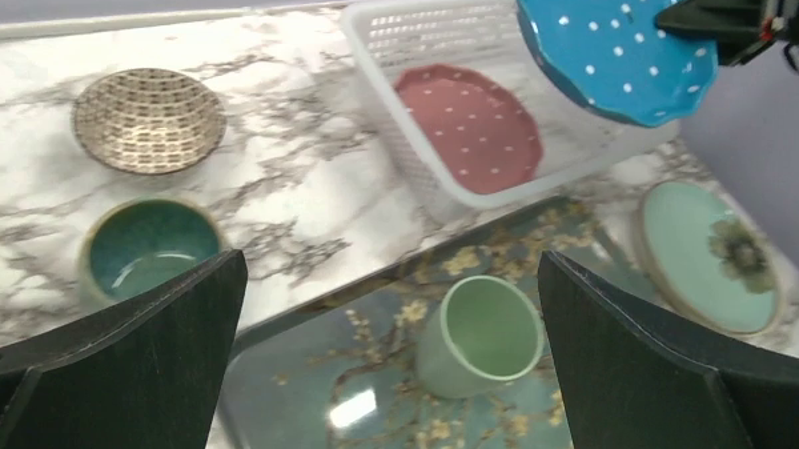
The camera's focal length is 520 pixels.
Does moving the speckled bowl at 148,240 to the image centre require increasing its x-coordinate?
yes

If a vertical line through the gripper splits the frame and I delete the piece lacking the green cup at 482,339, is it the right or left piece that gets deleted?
left

